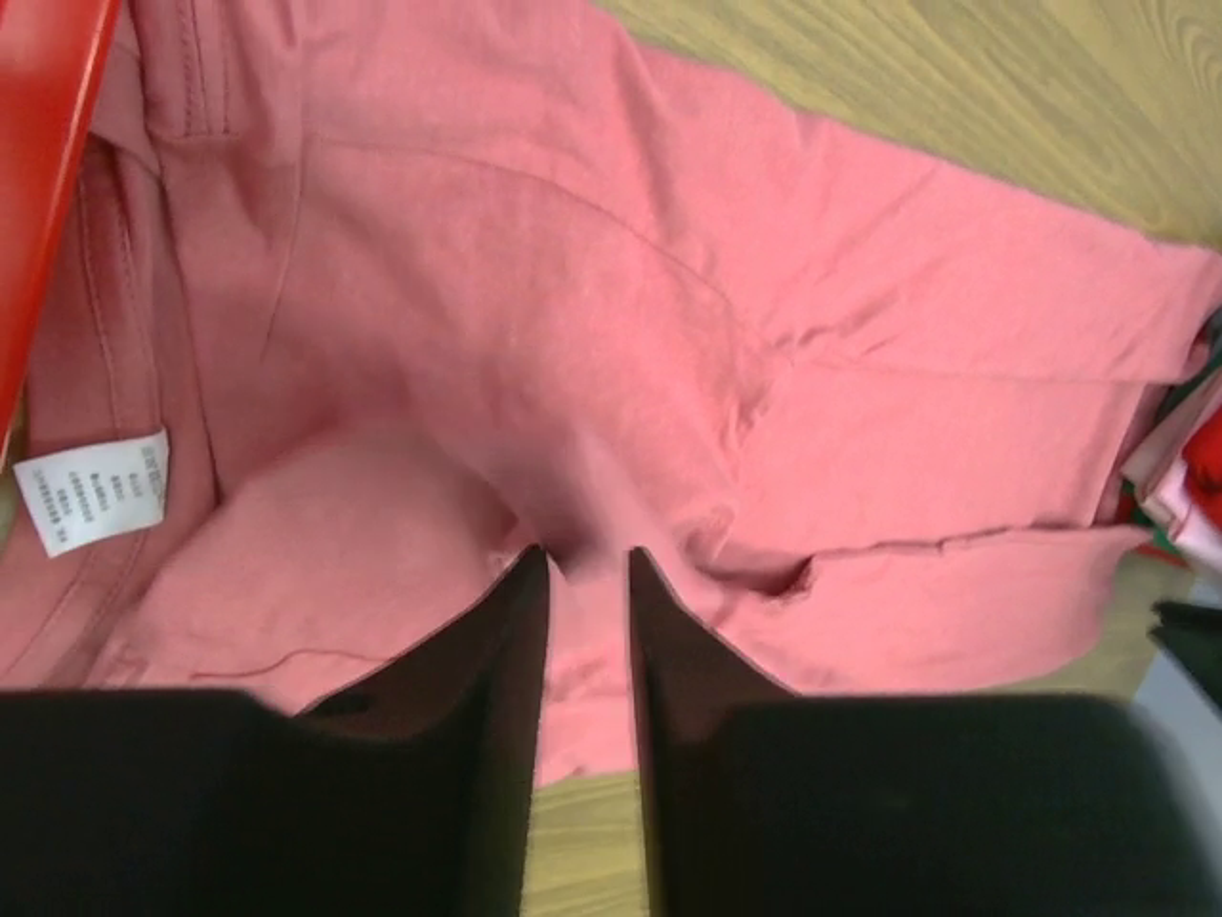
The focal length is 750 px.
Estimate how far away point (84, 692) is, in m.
0.034
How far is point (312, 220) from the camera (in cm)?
20.0
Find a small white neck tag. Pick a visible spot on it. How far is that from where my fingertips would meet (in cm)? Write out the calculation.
Where the fingertips would meet: at (584, 562), depth: about 14.9 cm
Small white neck tag: at (92, 493), depth: about 19.4 cm
Ahead = object depth - fingertip depth = 19.4 - 14.9 = 4.5 cm
Right of the fingertips: about -13.1 cm
Down from the fingertips: about -1.2 cm
Total distance = sqrt(ahead^2 + right^2 + down^2) = sqrt(4.5^2 + (-13.1)^2 + (-1.2)^2) = 13.9 cm
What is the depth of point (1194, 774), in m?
0.672
